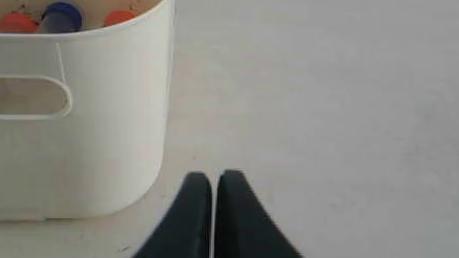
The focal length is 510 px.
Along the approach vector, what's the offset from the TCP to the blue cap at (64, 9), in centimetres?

36.1 cm.

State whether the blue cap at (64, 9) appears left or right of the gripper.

Left.

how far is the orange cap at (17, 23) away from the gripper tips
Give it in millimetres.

392 mm.

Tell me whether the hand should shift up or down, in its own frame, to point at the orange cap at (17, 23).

Down.

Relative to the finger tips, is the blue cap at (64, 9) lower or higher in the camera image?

Higher.

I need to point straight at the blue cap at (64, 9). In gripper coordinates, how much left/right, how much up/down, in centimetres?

Left 13.7 cm, down 4.2 cm.

